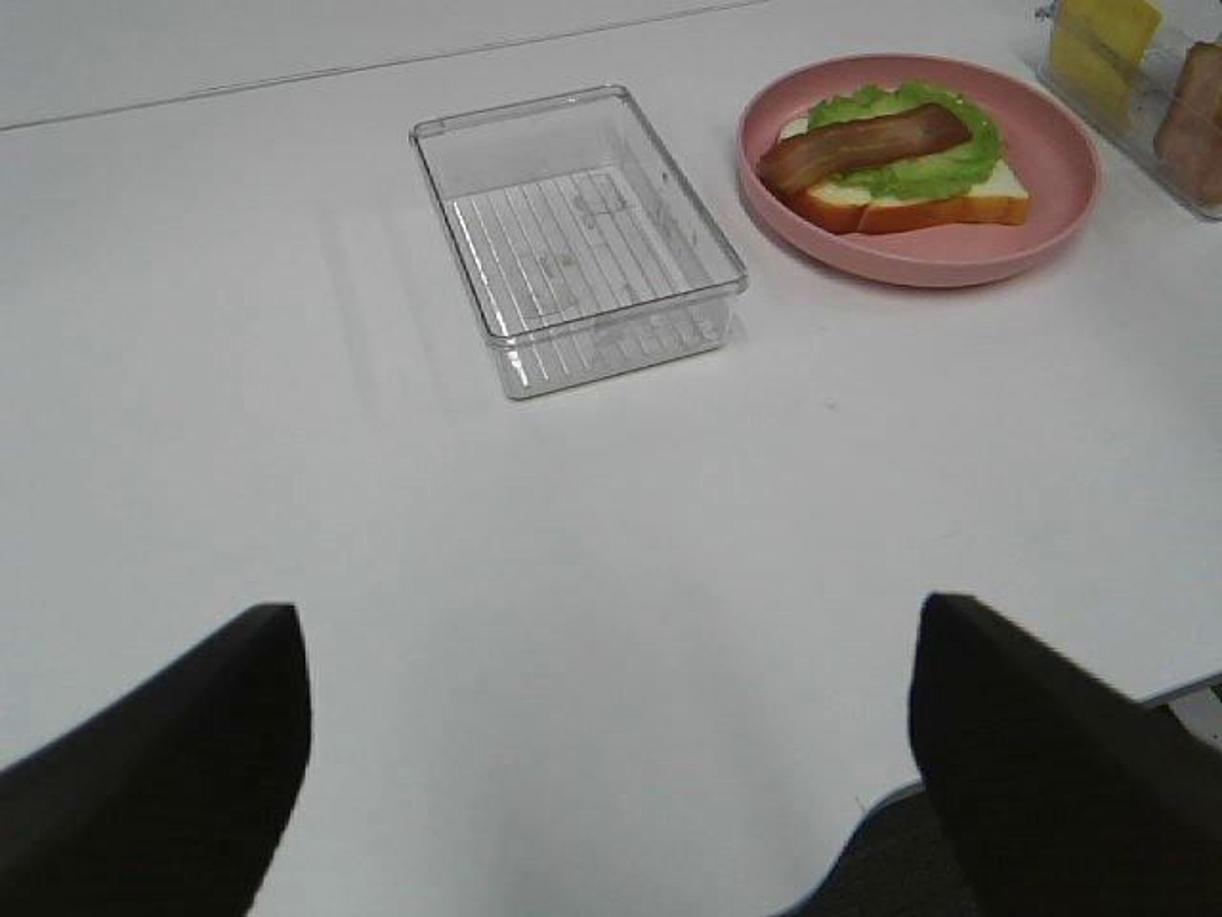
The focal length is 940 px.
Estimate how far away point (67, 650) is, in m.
0.386
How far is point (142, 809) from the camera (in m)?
0.080
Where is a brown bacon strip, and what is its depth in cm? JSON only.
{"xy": [808, 157], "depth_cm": 55.1}
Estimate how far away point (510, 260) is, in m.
0.542
